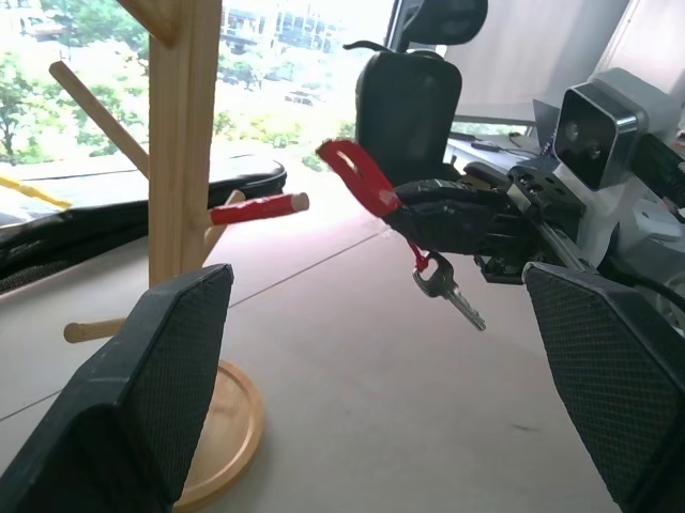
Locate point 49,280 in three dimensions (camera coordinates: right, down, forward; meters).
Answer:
(-0.280, 0.021, 0.400)

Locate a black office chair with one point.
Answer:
(417,96)

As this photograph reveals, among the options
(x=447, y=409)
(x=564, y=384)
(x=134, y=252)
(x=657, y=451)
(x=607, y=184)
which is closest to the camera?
(x=657, y=451)

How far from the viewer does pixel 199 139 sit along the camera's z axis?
20.1cm

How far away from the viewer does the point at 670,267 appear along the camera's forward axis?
0.777ft

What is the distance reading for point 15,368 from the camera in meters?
0.303

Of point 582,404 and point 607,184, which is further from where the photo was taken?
point 607,184

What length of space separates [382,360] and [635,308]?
355mm

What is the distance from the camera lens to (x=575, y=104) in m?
0.202

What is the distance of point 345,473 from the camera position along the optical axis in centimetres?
29.6

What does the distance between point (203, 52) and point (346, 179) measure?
8.2 centimetres

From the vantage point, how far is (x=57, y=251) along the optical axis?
42.7cm

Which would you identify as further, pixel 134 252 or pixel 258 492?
pixel 134 252

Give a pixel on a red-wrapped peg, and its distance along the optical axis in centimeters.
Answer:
[258, 206], 21.0 centimeters

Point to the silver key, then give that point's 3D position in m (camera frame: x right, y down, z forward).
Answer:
(455,296), at (0.066, 0.022, 0.247)

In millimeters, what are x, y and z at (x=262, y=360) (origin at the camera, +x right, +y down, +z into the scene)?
(-70, 90, 372)

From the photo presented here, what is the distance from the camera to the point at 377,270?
1.842 feet

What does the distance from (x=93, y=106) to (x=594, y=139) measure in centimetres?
24.9

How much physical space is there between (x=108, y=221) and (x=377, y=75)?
71.1 cm

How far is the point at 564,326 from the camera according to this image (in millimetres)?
85
